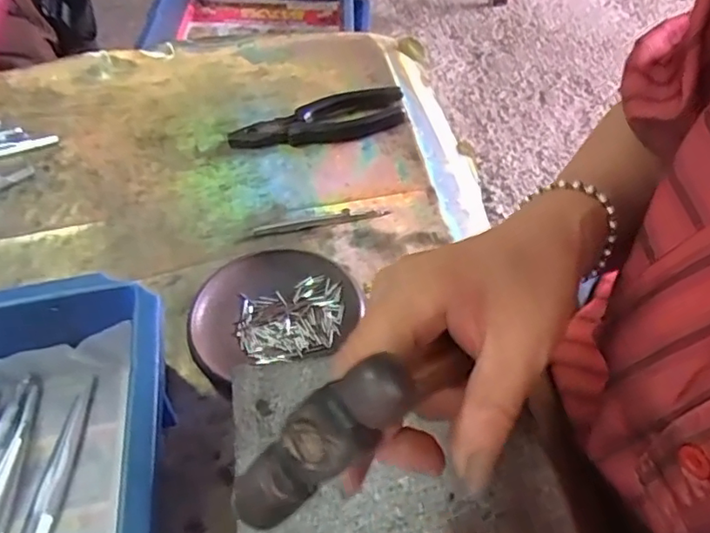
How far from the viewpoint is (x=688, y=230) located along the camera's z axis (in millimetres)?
218

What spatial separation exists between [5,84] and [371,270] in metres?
0.460

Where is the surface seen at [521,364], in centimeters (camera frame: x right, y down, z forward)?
(6.0, 3.5, 20.2)

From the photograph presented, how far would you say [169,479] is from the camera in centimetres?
33.7

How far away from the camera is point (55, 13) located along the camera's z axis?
96.1 cm

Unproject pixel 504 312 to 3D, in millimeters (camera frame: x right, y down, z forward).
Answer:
(54, 17, 205)

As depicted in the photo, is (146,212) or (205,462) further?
(146,212)

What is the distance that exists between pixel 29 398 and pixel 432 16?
167.9 cm

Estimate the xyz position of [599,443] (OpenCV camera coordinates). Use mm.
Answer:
(116, 84, 265)

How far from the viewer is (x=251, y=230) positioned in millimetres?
456

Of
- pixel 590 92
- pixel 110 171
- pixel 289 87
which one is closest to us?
pixel 110 171

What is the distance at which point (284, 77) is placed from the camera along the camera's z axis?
1.935 ft

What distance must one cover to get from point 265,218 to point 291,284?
3.14 inches

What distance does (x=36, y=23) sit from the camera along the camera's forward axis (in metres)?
0.864

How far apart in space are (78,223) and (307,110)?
0.707 ft

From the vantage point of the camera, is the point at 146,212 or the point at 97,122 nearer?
the point at 146,212

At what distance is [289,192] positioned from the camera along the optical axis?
18.93 inches

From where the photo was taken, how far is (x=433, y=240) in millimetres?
443

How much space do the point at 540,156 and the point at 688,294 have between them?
1.181m

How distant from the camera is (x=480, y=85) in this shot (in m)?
1.497

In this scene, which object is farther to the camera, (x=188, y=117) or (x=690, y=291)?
(x=188, y=117)

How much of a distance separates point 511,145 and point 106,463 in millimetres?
1202

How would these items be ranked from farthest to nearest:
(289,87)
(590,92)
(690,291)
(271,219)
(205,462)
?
(590,92) > (289,87) > (271,219) > (205,462) > (690,291)
